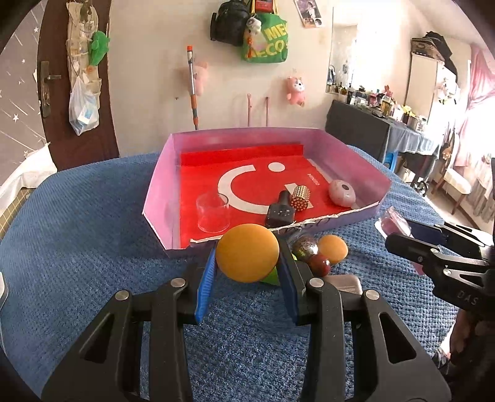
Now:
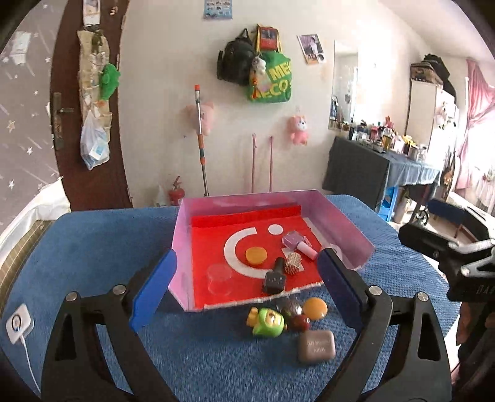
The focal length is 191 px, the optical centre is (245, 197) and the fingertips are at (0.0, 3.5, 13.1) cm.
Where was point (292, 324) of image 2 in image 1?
[308, 266]
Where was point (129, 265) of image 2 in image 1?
[108, 209]
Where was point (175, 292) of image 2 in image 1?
[153, 223]
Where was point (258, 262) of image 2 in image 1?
[259, 198]
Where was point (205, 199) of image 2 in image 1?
[195, 135]
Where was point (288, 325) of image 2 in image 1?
[303, 266]
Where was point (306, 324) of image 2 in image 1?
[325, 267]
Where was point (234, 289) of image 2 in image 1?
[230, 225]
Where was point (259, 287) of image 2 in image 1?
[262, 222]
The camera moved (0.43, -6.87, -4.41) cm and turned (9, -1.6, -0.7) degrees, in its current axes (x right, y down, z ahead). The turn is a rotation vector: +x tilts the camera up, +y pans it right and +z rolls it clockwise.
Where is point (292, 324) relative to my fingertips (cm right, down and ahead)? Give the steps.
In image 1: (308, 266)
Lens distortion: too large to triangulate
Estimated depth: about 20.1 cm
Right of the camera: about 6.0 cm
Down from the camera: about 16.3 cm
Offset = (right, down, depth) - fingertips = (6.0, 16.3, 20.1) - (0.0, 3.5, 13.1) = (6.0, 12.8, 7.0) cm
Between the fingers? no
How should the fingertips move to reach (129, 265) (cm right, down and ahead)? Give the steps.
In image 1: (108, 209)
Lens distortion: too large to triangulate
Estimated depth: about 28.0 cm
Right of the camera: about -20.7 cm
Down from the camera: about 12.2 cm
Offset = (right, down, depth) - fingertips = (-20.7, 12.2, 28.0) - (0.0, 3.5, 13.1) = (-20.7, 8.7, 14.9) cm
Between the fingers? no
